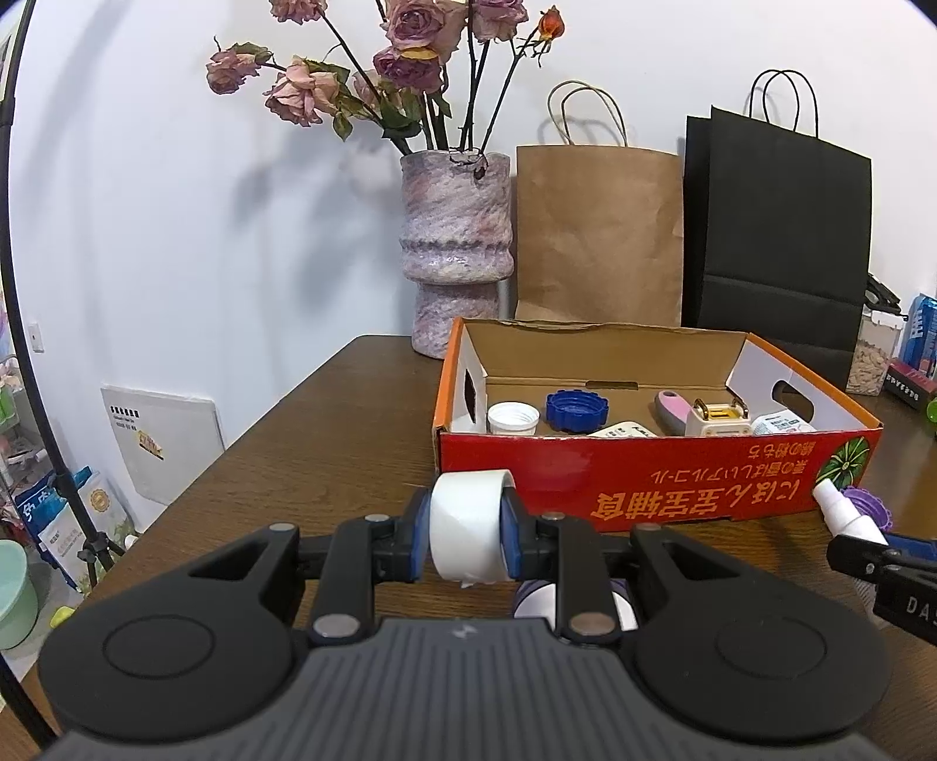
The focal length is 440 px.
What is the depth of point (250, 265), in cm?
63.6
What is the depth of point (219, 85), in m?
0.36
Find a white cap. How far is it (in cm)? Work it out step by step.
Pixel: (514, 417)
Endpoints: (487, 418), (539, 418)
Apparent size = 539 - 487 = 52 px
Physical size: about 4.2 cm
Distance = focal length * physical size / apparent size = 440 * 4.2 / 52 = 35.5 cm
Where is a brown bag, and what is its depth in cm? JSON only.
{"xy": [597, 233], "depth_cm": 47.7}
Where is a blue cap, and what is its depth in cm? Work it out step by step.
Pixel: (577, 410)
Endpoints: (545, 412), (608, 412)
Apparent size = 608 - 545 = 63 px
Physical size: about 5.3 cm
Distance = focal length * physical size / apparent size = 440 * 5.3 / 63 = 37.0 cm
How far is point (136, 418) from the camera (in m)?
0.82
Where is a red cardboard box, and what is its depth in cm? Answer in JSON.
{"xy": [644, 486], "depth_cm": 23.1}
